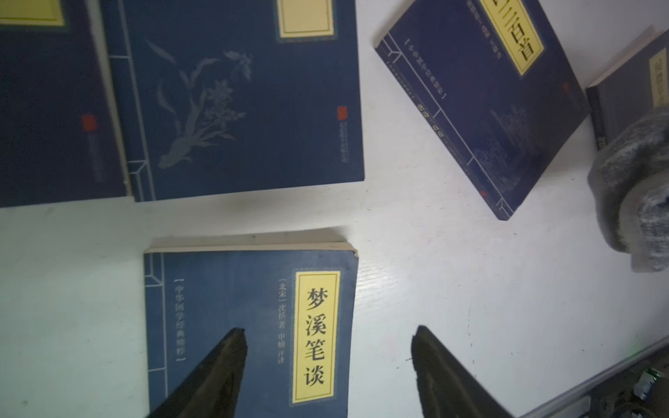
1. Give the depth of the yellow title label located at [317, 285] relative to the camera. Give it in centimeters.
Estimated at 16.6 centimeters.
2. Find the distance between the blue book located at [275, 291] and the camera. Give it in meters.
Looks like 0.160 meters.
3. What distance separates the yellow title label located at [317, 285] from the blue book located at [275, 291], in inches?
roughly 1.1 inches
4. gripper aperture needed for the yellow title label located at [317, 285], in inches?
Somewhere near 1.2 inches.
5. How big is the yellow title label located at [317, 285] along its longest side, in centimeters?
My estimate is 9.7 centimeters.
